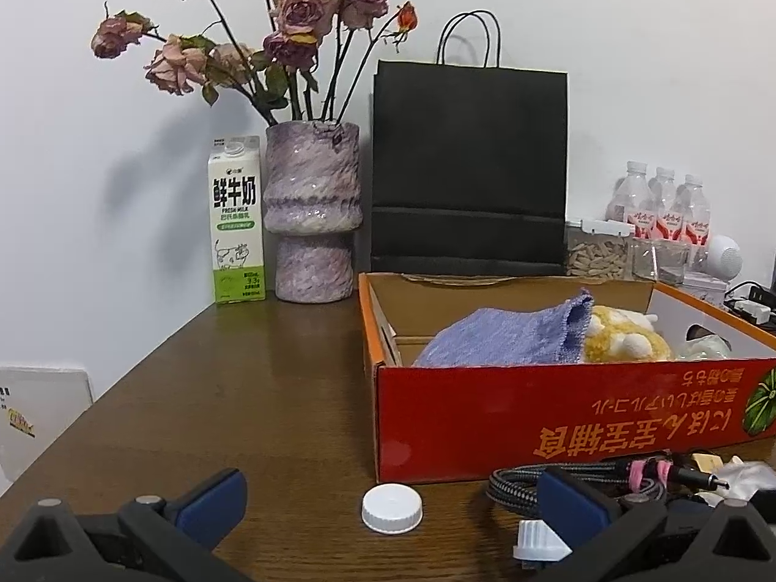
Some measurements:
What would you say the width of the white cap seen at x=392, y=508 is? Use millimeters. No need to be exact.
30 millimeters
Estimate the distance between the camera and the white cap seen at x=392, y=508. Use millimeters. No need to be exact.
215 millimeters
